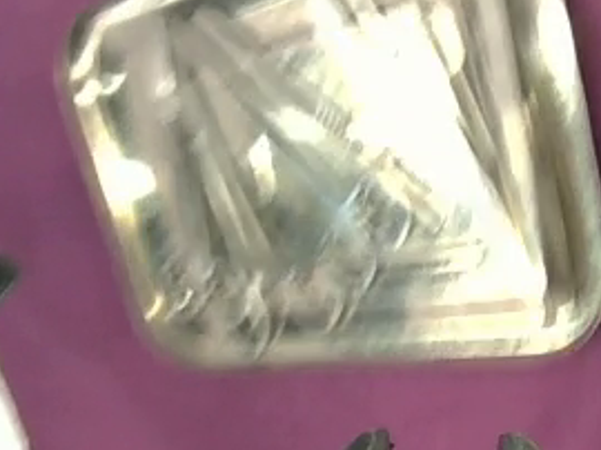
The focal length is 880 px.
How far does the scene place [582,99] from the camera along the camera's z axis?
269 mm

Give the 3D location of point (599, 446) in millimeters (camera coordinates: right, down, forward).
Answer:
(106, 78, 294)

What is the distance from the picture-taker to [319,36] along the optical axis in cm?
33.5

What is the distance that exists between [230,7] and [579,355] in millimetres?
189

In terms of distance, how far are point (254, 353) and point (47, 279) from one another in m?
0.151

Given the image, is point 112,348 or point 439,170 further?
point 112,348

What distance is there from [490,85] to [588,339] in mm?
91

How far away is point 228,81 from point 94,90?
84 mm

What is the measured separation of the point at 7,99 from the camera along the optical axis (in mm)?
474

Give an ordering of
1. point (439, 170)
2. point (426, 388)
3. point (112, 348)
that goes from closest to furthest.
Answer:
point (439, 170) → point (426, 388) → point (112, 348)

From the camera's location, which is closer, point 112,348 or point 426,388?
point 426,388

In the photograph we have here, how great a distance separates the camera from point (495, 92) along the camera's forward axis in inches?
11.41

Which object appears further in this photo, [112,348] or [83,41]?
[112,348]

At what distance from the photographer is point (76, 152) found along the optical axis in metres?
0.450

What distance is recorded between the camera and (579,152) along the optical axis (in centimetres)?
27.2

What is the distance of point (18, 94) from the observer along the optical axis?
18.42 inches

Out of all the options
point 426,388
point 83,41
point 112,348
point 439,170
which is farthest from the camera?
point 112,348

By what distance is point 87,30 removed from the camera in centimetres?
41.9

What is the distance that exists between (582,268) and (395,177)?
79 mm

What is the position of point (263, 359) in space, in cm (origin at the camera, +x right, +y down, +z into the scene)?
(-1.6, 6.1, 39.8)

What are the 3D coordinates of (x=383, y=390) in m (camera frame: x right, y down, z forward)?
(0.034, 0.068, 0.355)

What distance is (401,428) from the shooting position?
354mm

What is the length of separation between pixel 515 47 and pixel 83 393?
328mm
